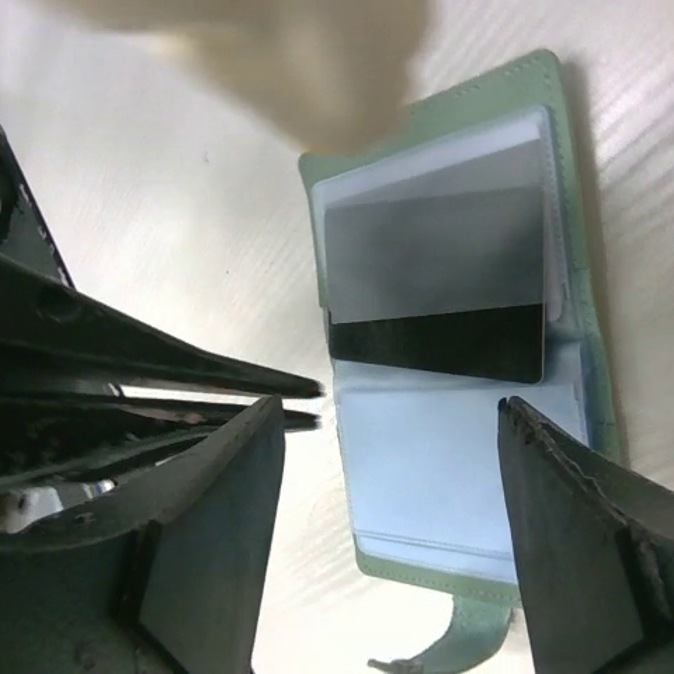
Let me know the depth of the strap.
A) 15.2 inches B) 7.9 inches
B) 7.9 inches

Which way to the strap from the tool tip, left or right?
A) left B) right
B) right

